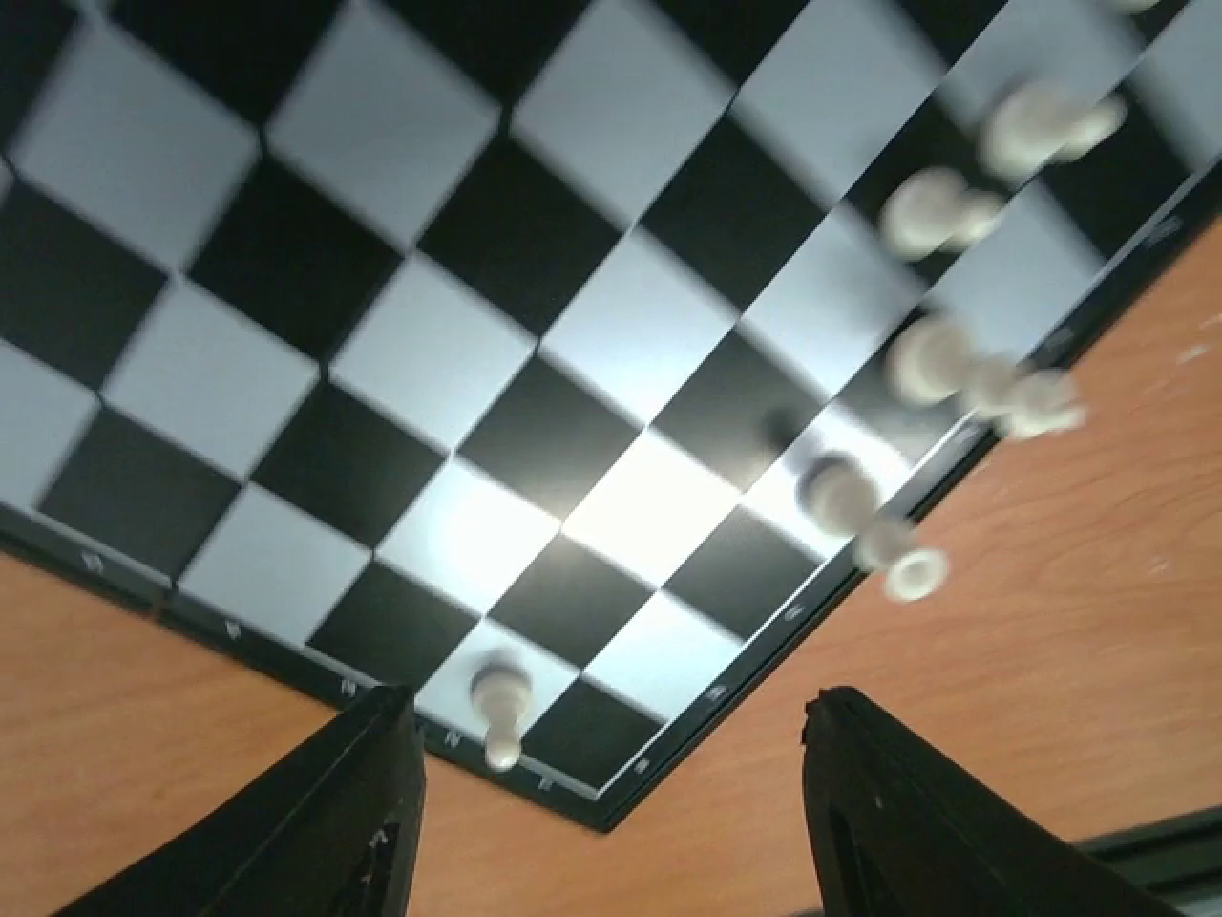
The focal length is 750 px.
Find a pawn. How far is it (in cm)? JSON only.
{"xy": [1037, 128], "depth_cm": 15.1}
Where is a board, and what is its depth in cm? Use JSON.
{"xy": [440, 333], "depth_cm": 15.6}
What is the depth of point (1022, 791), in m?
0.27
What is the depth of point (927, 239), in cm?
15.8
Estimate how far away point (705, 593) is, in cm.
19.3
